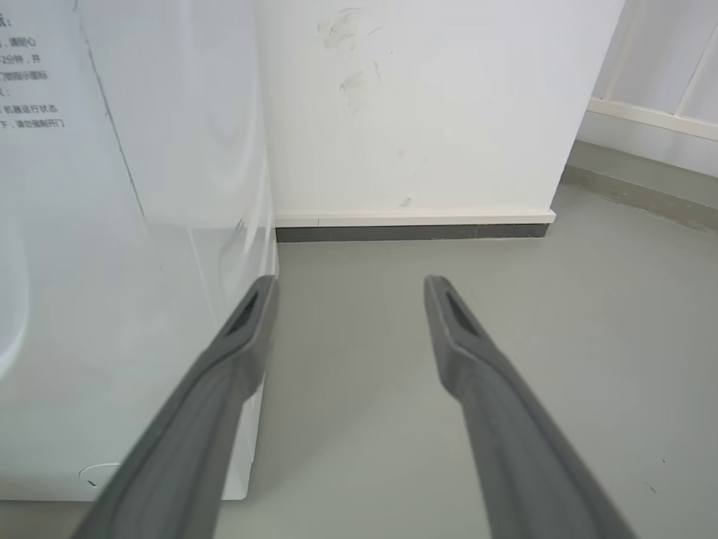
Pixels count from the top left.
How far into the scene is the white wall at [430, 98], counting from the camera? Use cm. Roughly is fine. Answer in JSON.
=> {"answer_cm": 75}
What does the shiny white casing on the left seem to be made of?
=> It seems to be made of glossy plastic or painted metal.
Looking at this photo, what's the depth of the point at [380, 306]? Use cm. Roughly is fine. Answer in JSON.
=> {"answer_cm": 76}
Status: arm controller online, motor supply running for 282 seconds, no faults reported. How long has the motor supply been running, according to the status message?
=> The motor supply has been running for 282 seconds.
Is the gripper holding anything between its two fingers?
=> No, it's empty.
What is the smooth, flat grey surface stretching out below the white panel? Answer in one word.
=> Floor
